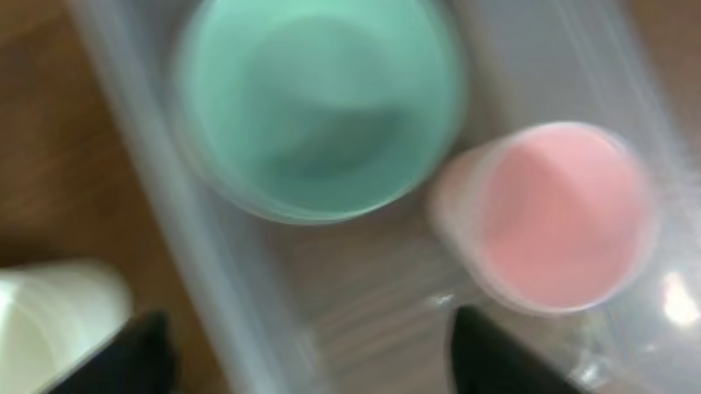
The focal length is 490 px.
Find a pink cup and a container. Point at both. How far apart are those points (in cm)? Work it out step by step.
Pink cup: at (542, 203), depth: about 19.6 cm
Container: at (326, 300), depth: about 28.7 cm
Offset across the image: about 10.7 cm
Depth offset = 28.7 - 19.6 = 9.1 cm
Distance = sqrt(offset across the image^2 + depth offset^2) = sqrt(10.7^2 + 9.1^2) = 14.0 cm
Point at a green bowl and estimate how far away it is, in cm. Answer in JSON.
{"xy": [320, 76], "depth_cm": 26.4}
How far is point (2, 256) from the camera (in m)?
0.290
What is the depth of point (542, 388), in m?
0.063
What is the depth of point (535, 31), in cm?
28.6
